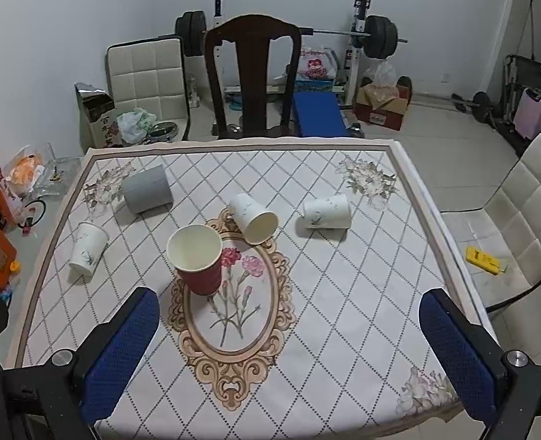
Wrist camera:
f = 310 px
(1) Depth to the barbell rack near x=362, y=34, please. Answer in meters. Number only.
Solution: 1.804
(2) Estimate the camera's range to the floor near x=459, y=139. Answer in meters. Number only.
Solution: 2.179
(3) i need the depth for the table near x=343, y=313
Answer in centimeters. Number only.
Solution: 50.5
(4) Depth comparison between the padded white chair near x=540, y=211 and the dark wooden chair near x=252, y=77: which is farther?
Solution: dark wooden chair
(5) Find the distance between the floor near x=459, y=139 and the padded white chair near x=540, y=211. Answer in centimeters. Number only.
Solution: 166.5
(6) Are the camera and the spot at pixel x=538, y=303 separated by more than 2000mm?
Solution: No.
